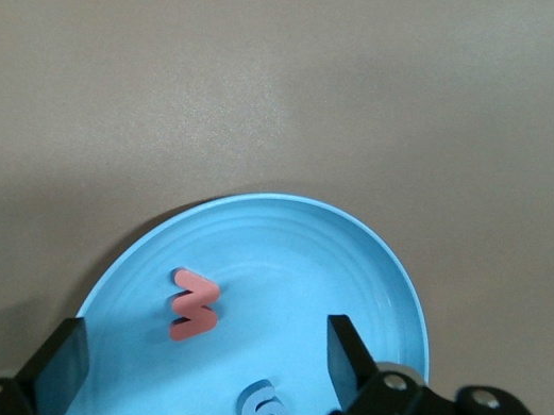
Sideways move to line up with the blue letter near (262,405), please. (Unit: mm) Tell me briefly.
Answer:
About 26 millimetres to the right.
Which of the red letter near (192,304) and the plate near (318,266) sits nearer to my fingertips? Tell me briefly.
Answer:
My pick is the red letter.
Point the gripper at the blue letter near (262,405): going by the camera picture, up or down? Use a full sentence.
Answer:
It has to go down to point at the blue letter near (262,405).
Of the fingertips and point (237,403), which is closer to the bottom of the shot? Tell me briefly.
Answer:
Point (237,403) is closer to the bottom edge than the fingertips.
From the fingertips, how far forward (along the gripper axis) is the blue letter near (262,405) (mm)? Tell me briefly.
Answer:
Something like 48 millimetres.
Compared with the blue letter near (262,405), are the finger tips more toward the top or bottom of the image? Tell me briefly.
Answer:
The finger tips are closer to the top edge than the blue letter near (262,405).
